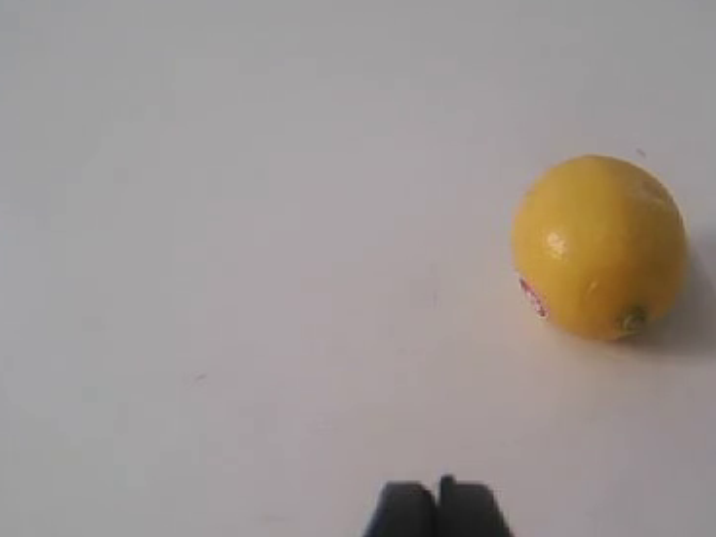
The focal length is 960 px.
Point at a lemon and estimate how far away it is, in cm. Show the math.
Position in the image: (601, 252)
Edge pixels: (599, 157), (599, 338)
Span in pixels = 338 - 157 = 181 px
Physical span ≈ 5.9 cm
Distance from the camera = focal length * physical span / span in pixels = 960 * 5.9 / 181 = 31.3 cm
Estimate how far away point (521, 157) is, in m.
0.409
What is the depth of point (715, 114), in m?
0.422
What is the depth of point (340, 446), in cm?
29.6
